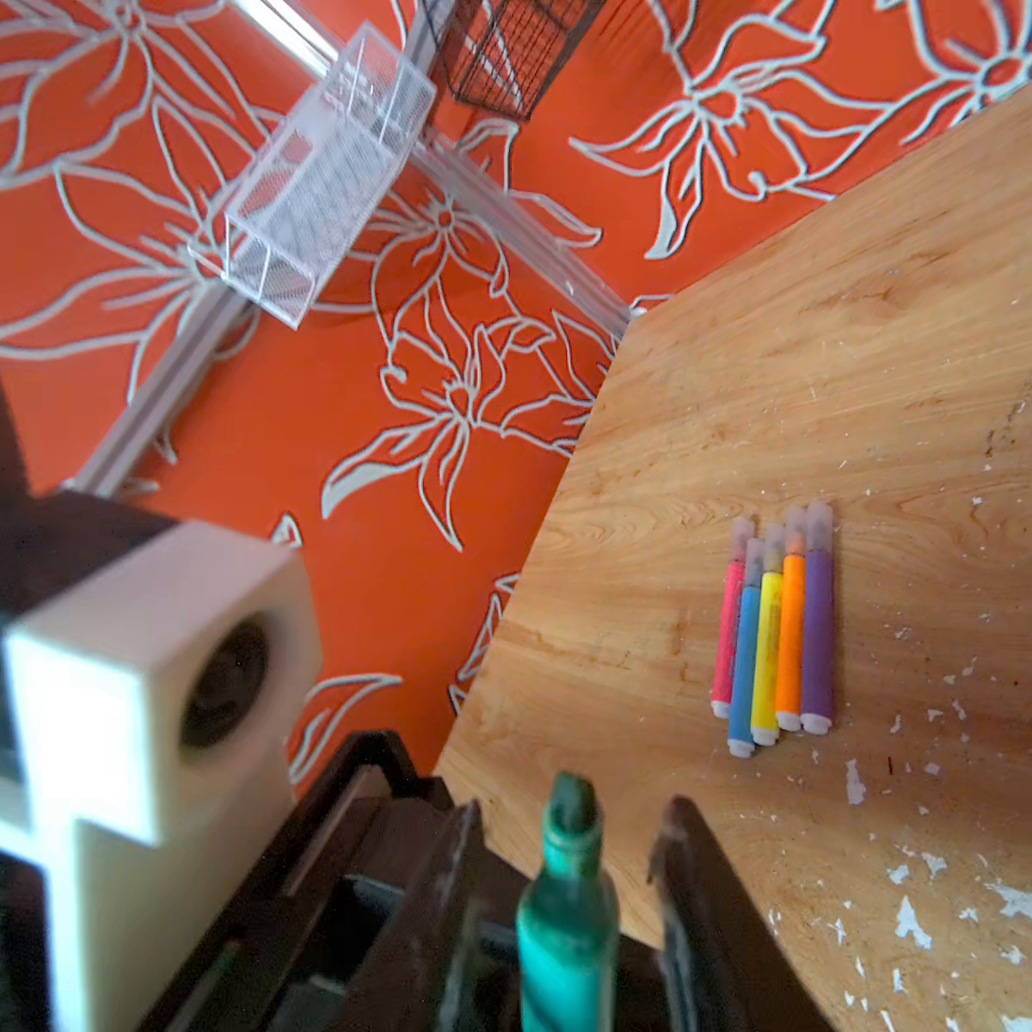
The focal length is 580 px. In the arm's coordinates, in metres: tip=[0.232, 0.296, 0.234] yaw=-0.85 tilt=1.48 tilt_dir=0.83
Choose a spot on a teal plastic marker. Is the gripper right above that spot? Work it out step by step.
Teal plastic marker: at (567, 908)
Spot straight below the gripper: (567, 829)
Gap right in the picture ~ 0.003 m
Gap up in the picture ~ -0.012 m
Picture right, in the arm's axes = (cos(yaw), sin(yaw)) = (cos(-0.85), sin(-0.85)) = (0.660, -0.751)
Picture up, in the arm's axes = (-sin(yaw), cos(yaw)) = (0.751, 0.660)
Move = gap right * picture right + gap up * picture up = 0.003 * (0.660, -0.751) + (-0.012) * (0.751, 0.660) = (-0.007, -0.010) m
Goal = tip + move = (0.232, 0.296) + (-0.007, -0.010) = (0.225, 0.286) m
Distance to move = sqrt((-0.007)**2 + (-0.010)**2) = 0.012 m
Lined up (within 0.02 m)? 0.012 < 0.02, so yes
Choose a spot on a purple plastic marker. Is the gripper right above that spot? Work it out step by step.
Purple plastic marker: at (819, 518)
Spot straight below the gripper: (567, 829)
Gap right in the picture ~ 0.001 m
Gap up in the picture ~ 0.245 m
Picture right, in the arm's axes = (cos(yaw), sin(yaw)) = (cos(-0.85), sin(-0.85)) = (0.660, -0.751)
Picture up, in the arm's axes = (-sin(yaw), cos(yaw)) = (0.751, 0.660)
Move = gap right * picture right + gap up * picture up = 0.001 * (0.660, -0.751) + 0.245 * (0.751, 0.660) = (0.185, 0.161) m
Goal = tip + move = (0.232, 0.296) + (0.185, 0.161) = (0.417, 0.457) m
Distance to move = sqrt(0.185**2 + 0.161**2) = 0.245 m
Lined up (within 0.02 m)? 0.245 >= 0.02, so no
